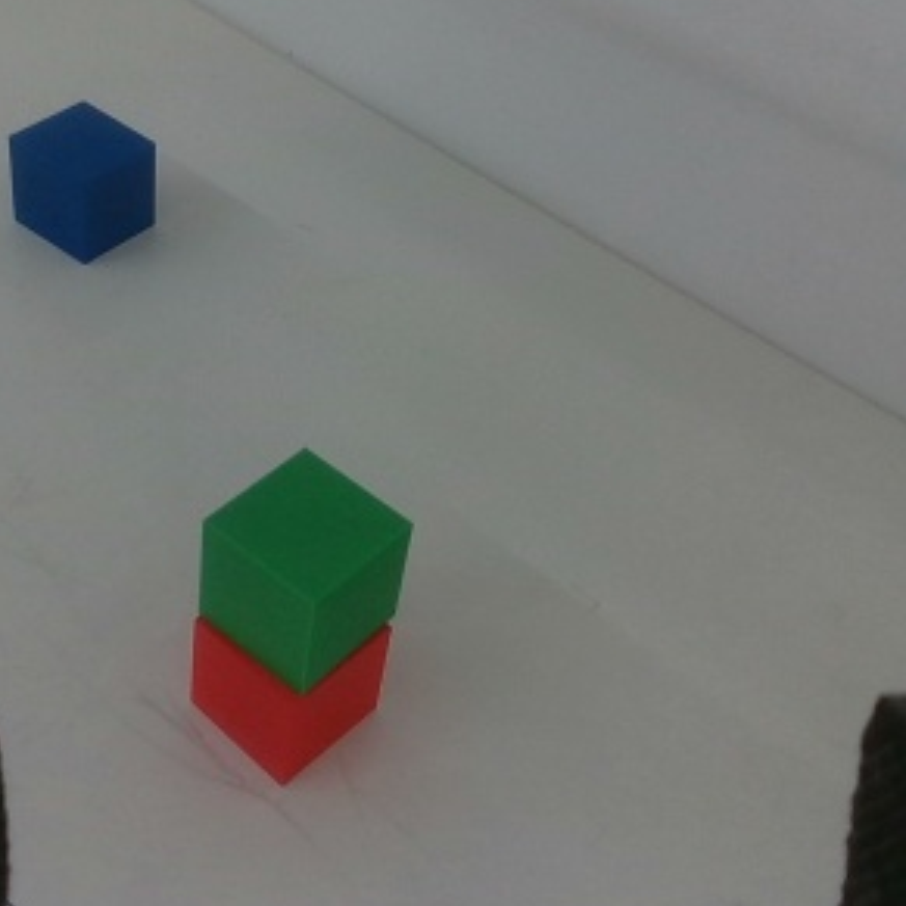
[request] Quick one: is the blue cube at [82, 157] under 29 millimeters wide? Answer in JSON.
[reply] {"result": false}
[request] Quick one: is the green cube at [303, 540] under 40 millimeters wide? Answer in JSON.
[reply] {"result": false}
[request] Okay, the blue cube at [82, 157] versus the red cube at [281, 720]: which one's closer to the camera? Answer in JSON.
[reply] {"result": "red cube"}
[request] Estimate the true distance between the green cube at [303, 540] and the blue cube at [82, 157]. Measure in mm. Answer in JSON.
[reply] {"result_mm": 293}
